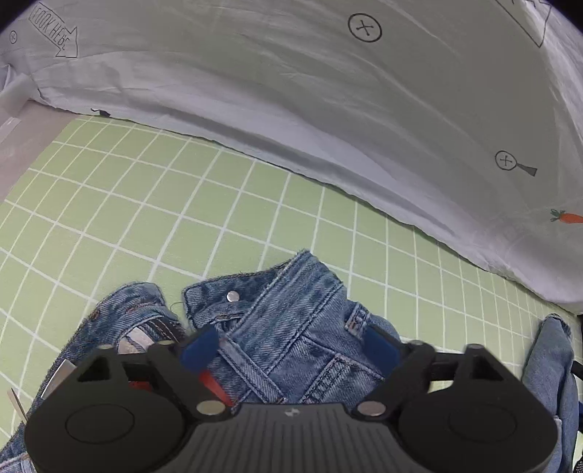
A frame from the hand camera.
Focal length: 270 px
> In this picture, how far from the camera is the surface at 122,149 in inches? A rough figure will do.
9
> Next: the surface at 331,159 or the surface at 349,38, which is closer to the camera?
surface at 349,38
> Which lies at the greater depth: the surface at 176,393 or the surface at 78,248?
surface at 78,248
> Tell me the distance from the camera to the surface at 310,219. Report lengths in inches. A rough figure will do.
10
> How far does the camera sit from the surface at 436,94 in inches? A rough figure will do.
7
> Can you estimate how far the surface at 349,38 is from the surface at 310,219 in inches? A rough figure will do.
7
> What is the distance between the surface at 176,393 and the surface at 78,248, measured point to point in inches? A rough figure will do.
7
